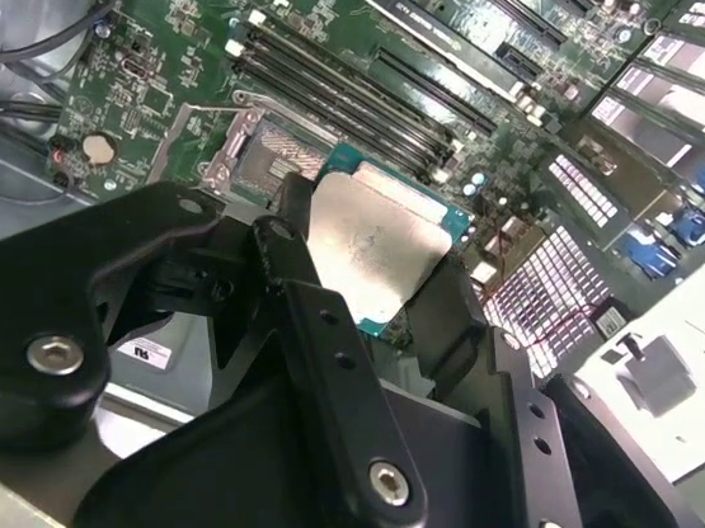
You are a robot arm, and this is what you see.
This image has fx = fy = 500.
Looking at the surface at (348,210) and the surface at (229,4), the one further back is the surface at (229,4).
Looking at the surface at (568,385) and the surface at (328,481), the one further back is the surface at (568,385).
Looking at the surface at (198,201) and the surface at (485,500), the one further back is the surface at (198,201).
